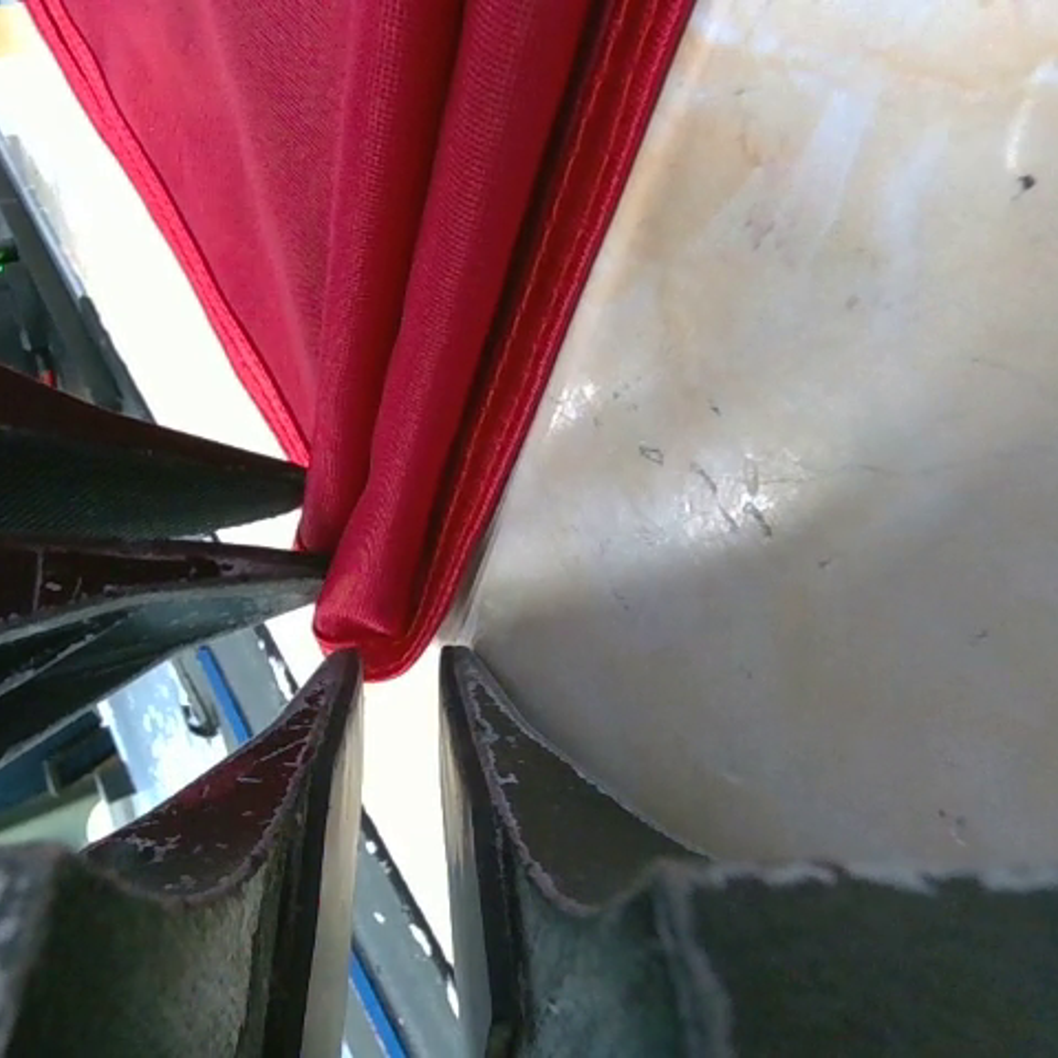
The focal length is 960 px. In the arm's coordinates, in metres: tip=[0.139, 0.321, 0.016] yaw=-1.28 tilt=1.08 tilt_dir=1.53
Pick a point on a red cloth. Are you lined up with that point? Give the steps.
Red cloth: at (371, 148)
Where the gripper would land, going straight down: (414, 662)
Offset right in the picture: about 0.001 m
Offset up in the picture: about 0.077 m
Picture right, in the arm's axes = (cos(yaw), sin(yaw)) = (cos(-1.28), sin(-1.28)) = (0.287, -0.958)
Picture up, in the arm's axes = (-sin(yaw), cos(yaw)) = (0.958, 0.287)
Move = offset right * picture right + offset up * picture up = 0.001 * (0.287, -0.958) + 0.077 * (0.958, 0.287) = (0.074, 0.021) m
Goal = tip + move = (0.139, 0.321) + (0.074, 0.021) = (0.213, 0.342) m
Distance to move = sqrt(0.074^2 + 0.021^2) = 0.077 m
Lined up (within 0.02 m)? 0.077 >= 0.02, so no
